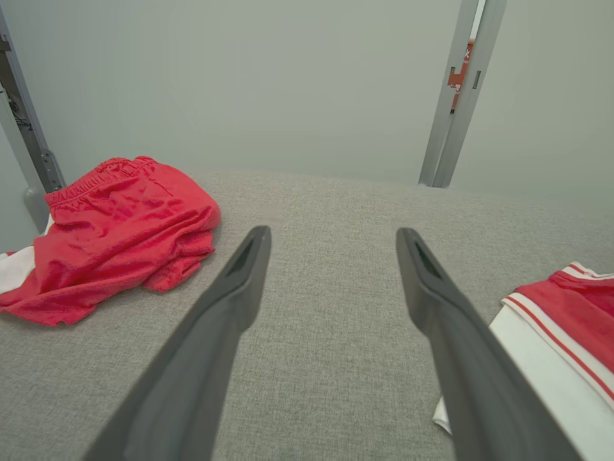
* **depth offset the surface at x=85, y=214 relative to the surface at x=77, y=444 (m):** 0.131
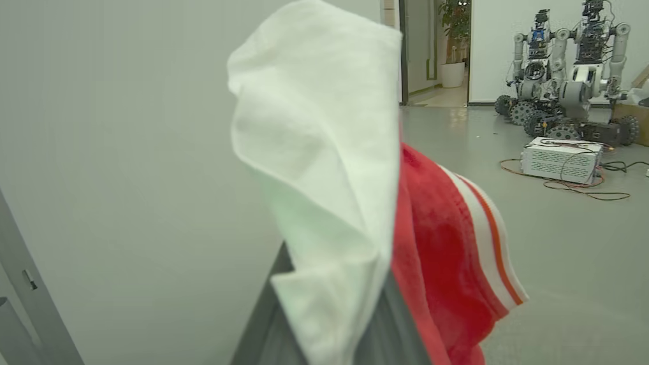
* **depth offset the surface at x=250, y=272 relative to the surface at x=81, y=132 (m):** 0.272
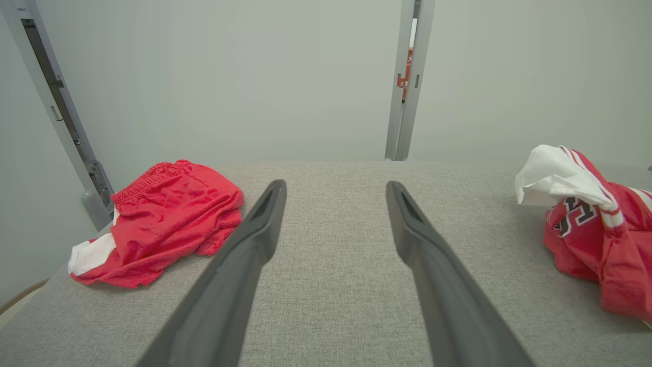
* **depth offset the surface at x=432, y=157 relative to the surface at x=180, y=260 (m):** 0.532
